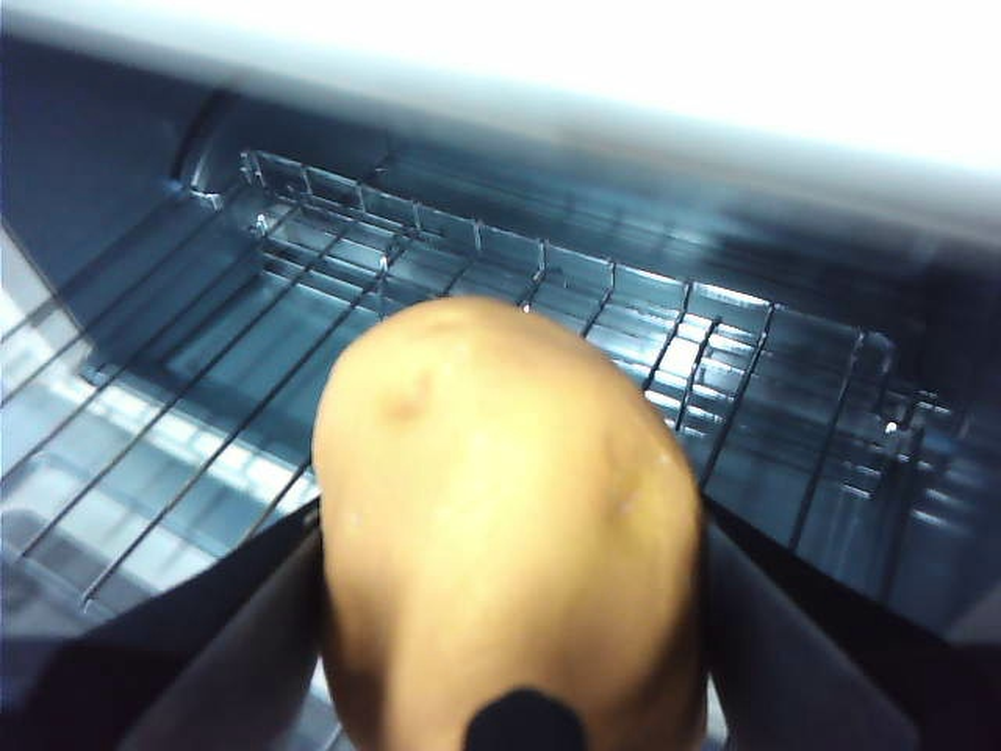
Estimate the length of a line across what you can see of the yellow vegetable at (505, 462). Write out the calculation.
Actual span ≈ 5.5 cm
Endpoints: (503, 305), (510, 689)
Apparent span = √((510 − 503)² + (689 − 305)²) = 384 px
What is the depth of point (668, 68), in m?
0.07
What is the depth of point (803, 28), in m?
0.06
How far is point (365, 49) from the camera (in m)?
0.08
